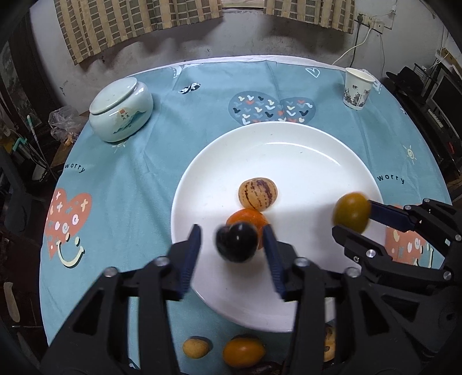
(1) From this photo, how wide is the striped tan fruit at (257,193)? Give it in inches.
Solution: 1.6 in.
(2) Say the depth of the white ceramic jar at (121,108). Give it in inches.
Solution: 9.3 in.
(3) Distance, the paper cup at (358,82) to the striped tan fruit at (257,193)? Give it in inches.
Solution: 12.8 in.
(4) For the log: distance between the white ceramic jar at (121,108) and the white plate at (311,168)? Give it in inches.
Solution: 12.3 in.
(5) Does the striped tan fruit at (257,193) or the paper cup at (358,82) sit farther from the camera?
Solution: The paper cup.
